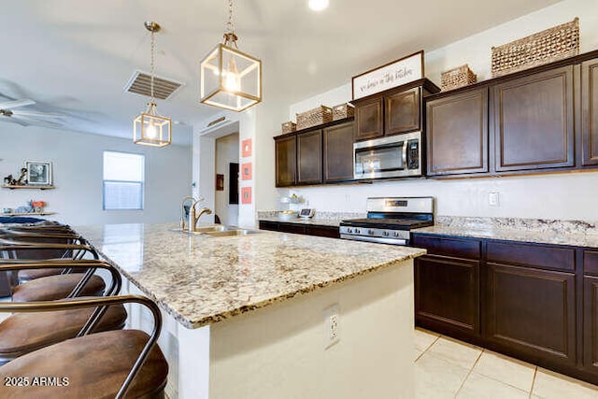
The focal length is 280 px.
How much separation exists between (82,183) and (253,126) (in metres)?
4.57

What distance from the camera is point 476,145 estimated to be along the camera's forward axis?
2369mm

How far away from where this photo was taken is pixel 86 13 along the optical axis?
7.60 ft

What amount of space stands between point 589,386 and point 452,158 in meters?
1.77

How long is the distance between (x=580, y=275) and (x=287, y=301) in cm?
201

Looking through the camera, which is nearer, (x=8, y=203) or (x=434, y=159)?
(x=434, y=159)

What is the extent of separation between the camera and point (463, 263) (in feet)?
7.11

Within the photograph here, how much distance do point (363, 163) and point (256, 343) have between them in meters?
2.70

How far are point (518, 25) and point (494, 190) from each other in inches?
56.9

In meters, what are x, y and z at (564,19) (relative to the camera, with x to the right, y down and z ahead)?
(2.12, -1.44, 2.20)

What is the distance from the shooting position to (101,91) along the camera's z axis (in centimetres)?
393

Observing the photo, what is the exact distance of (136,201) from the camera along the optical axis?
6.99 meters

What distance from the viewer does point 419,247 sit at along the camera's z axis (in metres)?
2.43

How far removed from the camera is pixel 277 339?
2.54 feet

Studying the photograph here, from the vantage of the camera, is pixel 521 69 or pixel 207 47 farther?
pixel 207 47

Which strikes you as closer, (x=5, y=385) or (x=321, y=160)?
(x=5, y=385)

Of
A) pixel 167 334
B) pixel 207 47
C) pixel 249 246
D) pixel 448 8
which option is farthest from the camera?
pixel 207 47

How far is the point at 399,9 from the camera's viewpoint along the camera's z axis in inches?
89.9

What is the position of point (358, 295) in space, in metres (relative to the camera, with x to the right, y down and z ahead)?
(0.23, 0.37, 1.05)

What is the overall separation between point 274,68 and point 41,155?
554cm

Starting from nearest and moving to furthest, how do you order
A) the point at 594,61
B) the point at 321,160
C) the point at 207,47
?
the point at 594,61
the point at 207,47
the point at 321,160

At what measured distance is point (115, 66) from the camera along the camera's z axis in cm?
323

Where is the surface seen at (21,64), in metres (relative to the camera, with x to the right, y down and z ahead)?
(-3.17, -1.55, 3.15)
